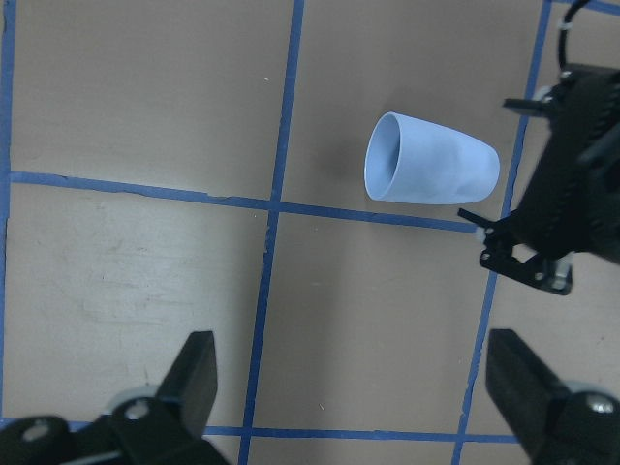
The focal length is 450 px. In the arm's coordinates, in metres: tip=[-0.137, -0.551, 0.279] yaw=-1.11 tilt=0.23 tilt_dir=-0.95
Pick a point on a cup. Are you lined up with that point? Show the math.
Cup: pixel (420, 162)
Going straight down, the gripper lands at: (269, 222)
Offset right in the picture: about 0.120 m
Offset up in the picture: about 0.057 m
Picture right, in the arm's axes = (cos(yaw), sin(yaw)) = (cos(-1.11), sin(-1.11)) = (0.445, -0.896)
Picture up, in the arm's axes = (-sin(yaw), cos(yaw)) = (0.896, 0.445)
Move = offset right * picture right + offset up * picture up = 0.120 * (0.445, -0.896) + 0.057 * (0.896, 0.445) = (0.104, -0.082) m
Target = tip + move = (-0.137, -0.551) + (0.104, -0.082) = (-0.033, -0.633) m
Distance to move = sqrt(0.104^2 + (-0.082)^2) = 0.132 m
Lined up (within 0.02 m)? 0.132 >= 0.02, so no
